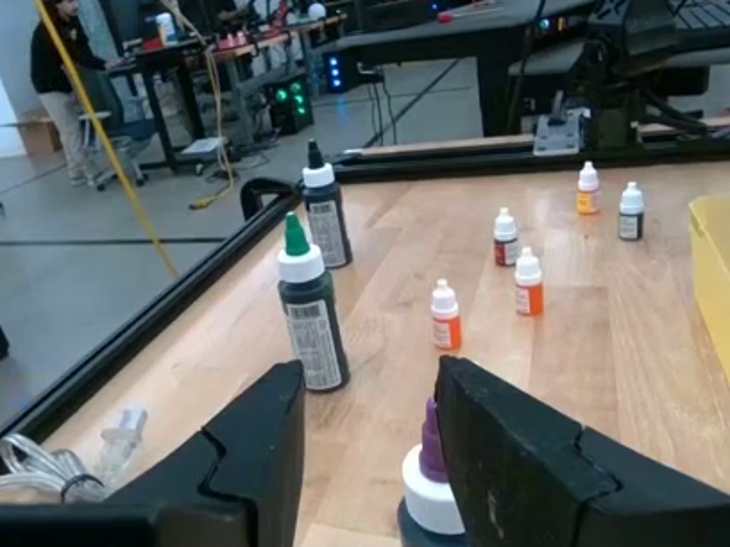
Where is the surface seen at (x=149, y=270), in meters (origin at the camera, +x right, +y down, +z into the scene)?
(-1.056, -0.012, 2.743)

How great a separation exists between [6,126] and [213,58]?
8.499ft

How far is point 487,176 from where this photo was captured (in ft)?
2.397

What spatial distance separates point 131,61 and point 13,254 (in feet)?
4.727

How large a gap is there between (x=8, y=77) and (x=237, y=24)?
8.251 ft

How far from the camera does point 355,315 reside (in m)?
0.473

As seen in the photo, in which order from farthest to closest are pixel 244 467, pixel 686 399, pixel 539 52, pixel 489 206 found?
pixel 539 52, pixel 489 206, pixel 686 399, pixel 244 467

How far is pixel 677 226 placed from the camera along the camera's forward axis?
1.744 ft

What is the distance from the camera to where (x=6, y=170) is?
4908mm

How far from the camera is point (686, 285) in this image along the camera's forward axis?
1.451ft

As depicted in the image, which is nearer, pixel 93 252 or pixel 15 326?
pixel 15 326

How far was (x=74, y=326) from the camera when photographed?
232.0cm

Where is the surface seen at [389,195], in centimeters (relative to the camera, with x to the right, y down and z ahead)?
(2.8, -9.6, 72.0)

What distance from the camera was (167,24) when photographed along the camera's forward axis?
12.070 ft

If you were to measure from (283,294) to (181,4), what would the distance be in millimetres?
3842

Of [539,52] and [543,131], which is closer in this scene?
[543,131]

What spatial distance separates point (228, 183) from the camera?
3721 mm
